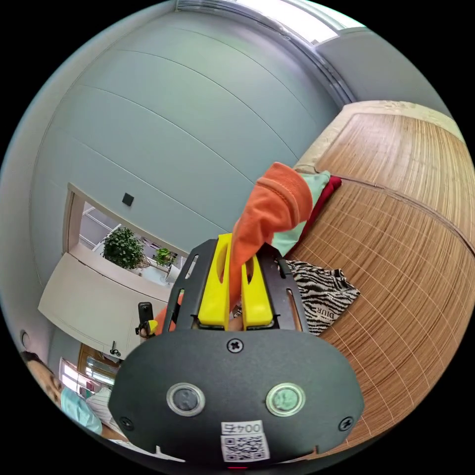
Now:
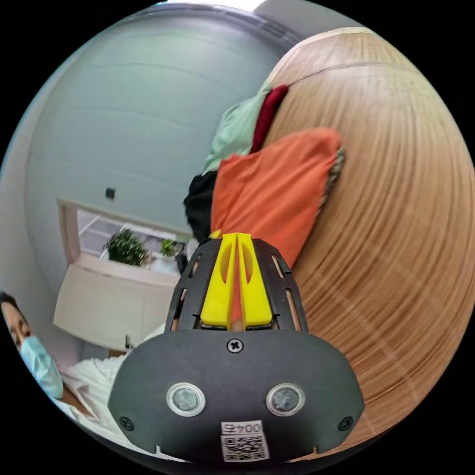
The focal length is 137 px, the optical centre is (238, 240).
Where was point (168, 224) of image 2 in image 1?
[178, 246]
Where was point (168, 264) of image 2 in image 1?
[160, 273]
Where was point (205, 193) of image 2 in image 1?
hidden
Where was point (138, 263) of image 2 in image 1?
[132, 267]
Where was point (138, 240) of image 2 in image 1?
[137, 242]
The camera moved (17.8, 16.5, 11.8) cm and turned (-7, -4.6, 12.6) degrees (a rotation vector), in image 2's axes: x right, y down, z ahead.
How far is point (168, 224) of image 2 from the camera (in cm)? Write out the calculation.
In image 1: (178, 246)
Lens distortion: too large to triangulate
Depth by eye ≈ 118.8 cm
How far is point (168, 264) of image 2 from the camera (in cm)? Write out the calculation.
In image 1: (160, 273)
Lens distortion: too large to triangulate
Depth by eye ≈ 238.2 cm
